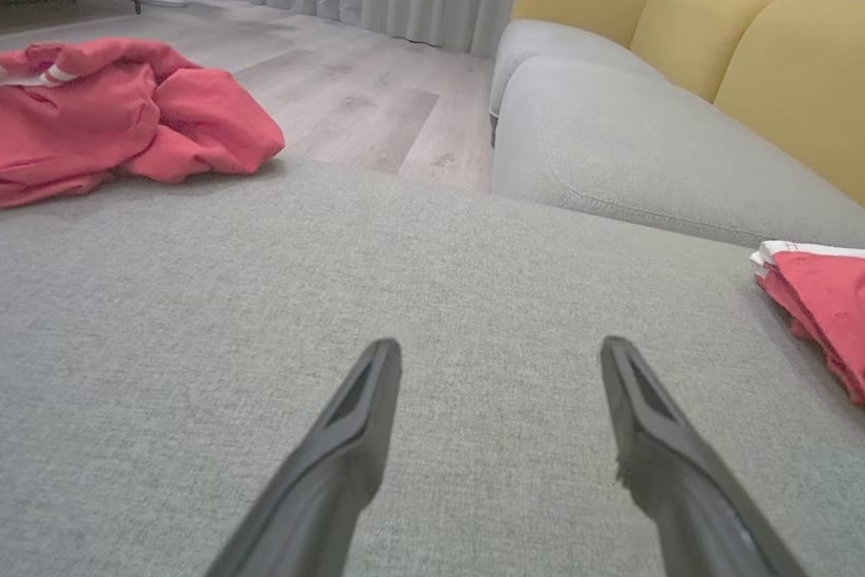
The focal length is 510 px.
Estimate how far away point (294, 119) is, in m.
1.589
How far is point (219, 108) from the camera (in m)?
0.329
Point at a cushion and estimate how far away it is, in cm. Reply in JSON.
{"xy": [620, 149], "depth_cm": 69.9}
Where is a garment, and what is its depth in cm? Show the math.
Position in the image: (51, 115)
Edge pixels: (58, 43), (79, 194)
Span in pixels = sqrt((79 - 58)^2 + (194 - 43)^2) = 152 px
Physical span ≈ 7.8 cm
Depth = focal length * physical span / span in pixels = 510 * 7.8 / 152 = 26.2 cm
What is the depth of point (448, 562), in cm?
15.8
